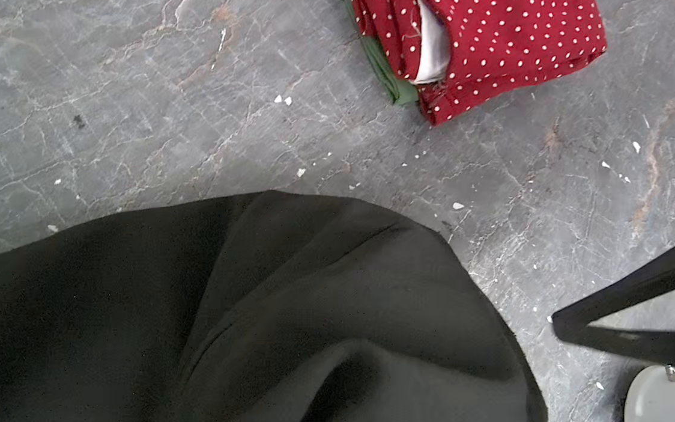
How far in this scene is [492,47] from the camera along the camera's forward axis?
29.8 cm

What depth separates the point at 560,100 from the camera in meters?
0.383

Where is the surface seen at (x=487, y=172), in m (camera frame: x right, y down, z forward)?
(0.118, -0.026, 0.332)

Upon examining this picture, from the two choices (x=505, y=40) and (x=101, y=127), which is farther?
(x=505, y=40)

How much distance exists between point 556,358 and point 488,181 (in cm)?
13.3

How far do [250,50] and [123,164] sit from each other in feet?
0.394

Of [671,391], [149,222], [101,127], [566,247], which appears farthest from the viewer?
[566,247]

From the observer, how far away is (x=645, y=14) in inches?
18.22

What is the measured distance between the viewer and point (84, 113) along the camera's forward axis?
25.0cm

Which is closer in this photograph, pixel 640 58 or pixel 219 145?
pixel 219 145

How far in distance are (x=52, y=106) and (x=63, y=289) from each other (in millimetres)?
116

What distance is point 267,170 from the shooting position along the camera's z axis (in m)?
0.275

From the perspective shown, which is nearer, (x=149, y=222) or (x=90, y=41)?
(x=149, y=222)

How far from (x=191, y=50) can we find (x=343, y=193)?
0.142m

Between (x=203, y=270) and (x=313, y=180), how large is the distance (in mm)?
101

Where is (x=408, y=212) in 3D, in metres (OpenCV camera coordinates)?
(0.050, 0.002, 0.297)

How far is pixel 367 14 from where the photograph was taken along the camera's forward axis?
1.037ft

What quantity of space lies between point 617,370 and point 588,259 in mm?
80

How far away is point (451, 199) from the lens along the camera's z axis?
0.313m

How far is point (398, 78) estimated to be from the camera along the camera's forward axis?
311mm

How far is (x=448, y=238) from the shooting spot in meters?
0.301

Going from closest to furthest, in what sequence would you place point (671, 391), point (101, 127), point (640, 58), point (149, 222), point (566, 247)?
point (149, 222)
point (101, 127)
point (671, 391)
point (566, 247)
point (640, 58)

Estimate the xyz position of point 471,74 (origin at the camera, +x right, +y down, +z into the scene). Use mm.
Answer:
(92, -86, 295)
